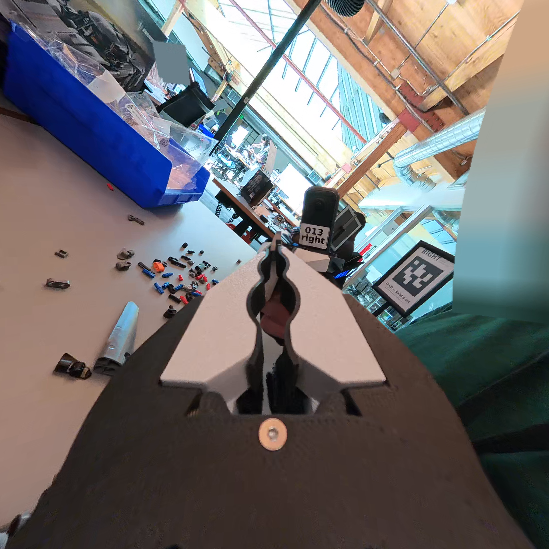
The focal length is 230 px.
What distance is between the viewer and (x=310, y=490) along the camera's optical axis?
0.136 feet

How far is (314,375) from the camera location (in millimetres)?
66

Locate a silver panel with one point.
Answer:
(121, 335)

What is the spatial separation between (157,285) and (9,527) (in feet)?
0.701

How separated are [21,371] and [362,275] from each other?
4703 mm

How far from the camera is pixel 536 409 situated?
17.1cm

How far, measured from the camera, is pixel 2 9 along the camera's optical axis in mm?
319

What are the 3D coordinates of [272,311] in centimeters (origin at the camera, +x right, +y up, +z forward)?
(-0.3, -4.2, 26.1)

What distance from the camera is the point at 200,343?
0.074 m

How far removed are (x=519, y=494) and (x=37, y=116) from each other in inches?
27.77

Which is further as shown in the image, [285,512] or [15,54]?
[15,54]

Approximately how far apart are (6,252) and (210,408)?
258 millimetres

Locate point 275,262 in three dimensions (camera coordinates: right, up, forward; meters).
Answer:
(0.001, 0.008, 0.161)

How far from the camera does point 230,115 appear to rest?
55.36 inches

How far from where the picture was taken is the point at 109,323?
21.3cm

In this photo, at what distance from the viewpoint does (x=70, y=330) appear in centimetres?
18.5

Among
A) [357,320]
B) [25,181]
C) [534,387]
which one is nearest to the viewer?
[357,320]

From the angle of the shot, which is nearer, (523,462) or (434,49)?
(523,462)
